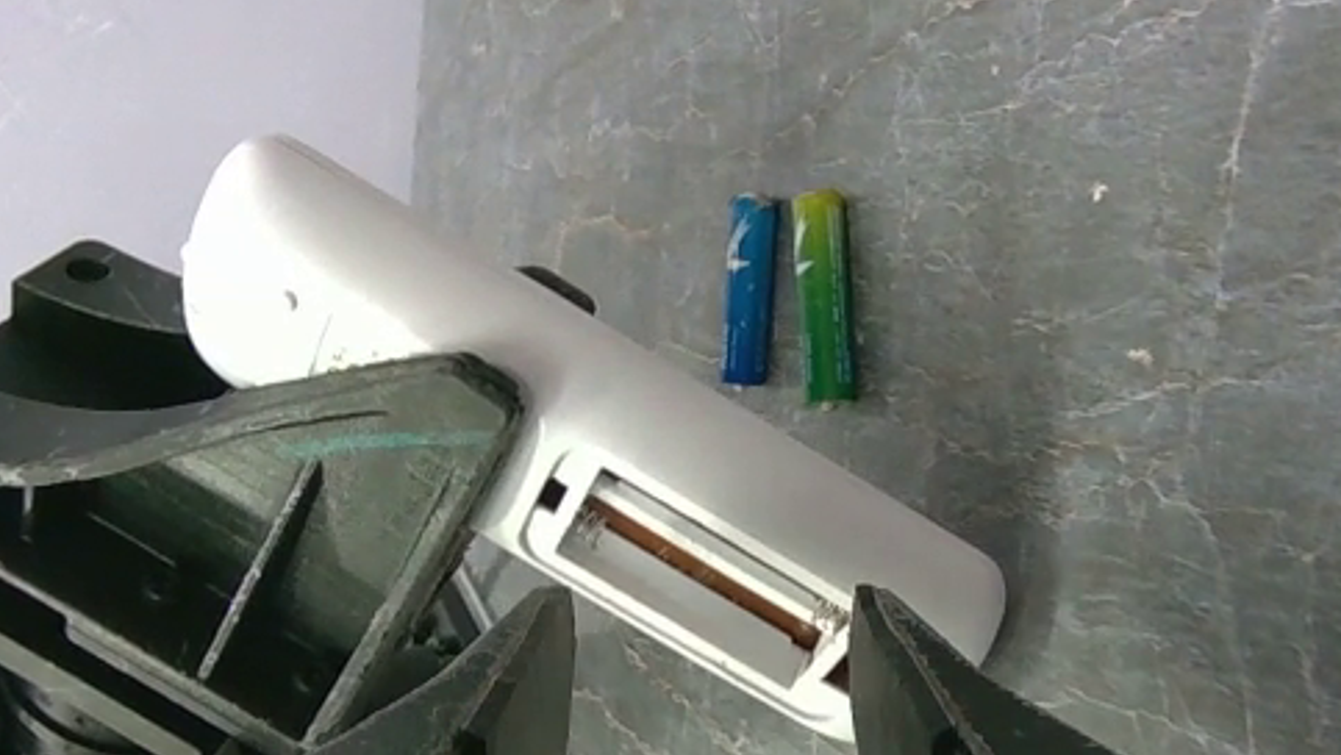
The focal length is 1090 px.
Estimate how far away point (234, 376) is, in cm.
17.5
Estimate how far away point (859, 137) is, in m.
0.216
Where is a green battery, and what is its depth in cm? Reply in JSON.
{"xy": [817, 212], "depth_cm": 21.6}
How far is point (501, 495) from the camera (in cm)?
17.0
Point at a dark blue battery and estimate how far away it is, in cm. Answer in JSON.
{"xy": [756, 215], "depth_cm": 23.9}
